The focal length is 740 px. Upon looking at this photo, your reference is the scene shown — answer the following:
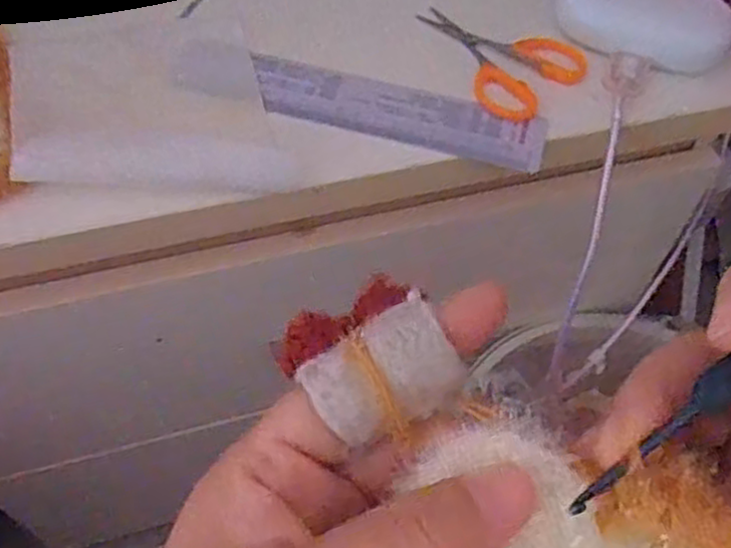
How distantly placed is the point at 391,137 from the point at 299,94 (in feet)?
0.181

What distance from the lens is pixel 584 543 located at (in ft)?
0.558

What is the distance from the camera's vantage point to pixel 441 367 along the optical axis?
0.636 ft

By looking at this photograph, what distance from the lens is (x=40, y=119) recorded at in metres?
0.355

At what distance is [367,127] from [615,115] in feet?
0.420

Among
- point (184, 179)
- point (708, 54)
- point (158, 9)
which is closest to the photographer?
point (184, 179)

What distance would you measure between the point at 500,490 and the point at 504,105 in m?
0.257

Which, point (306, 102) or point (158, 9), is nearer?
point (306, 102)

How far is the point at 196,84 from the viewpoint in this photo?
0.387 m

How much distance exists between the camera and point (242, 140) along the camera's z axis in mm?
366

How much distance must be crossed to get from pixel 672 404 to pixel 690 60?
0.282m

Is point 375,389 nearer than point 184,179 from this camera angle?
Yes

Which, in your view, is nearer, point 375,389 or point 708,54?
point 375,389

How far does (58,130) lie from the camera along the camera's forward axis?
1.158 feet

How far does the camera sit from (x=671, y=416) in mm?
172

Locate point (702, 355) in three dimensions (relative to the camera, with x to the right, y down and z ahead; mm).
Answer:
(81, 20, 176)

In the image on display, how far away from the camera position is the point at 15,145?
0.341 m

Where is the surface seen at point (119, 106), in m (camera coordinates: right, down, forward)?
(-0.121, -0.082, 0.371)

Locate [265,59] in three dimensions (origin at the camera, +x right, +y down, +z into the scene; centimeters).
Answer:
(-5.3, -11.5, 40.0)

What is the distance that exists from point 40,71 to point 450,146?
8.22 inches

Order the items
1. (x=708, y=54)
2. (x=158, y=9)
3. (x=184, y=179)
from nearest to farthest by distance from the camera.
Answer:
1. (x=184, y=179)
2. (x=708, y=54)
3. (x=158, y=9)

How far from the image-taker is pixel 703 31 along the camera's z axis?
396 mm
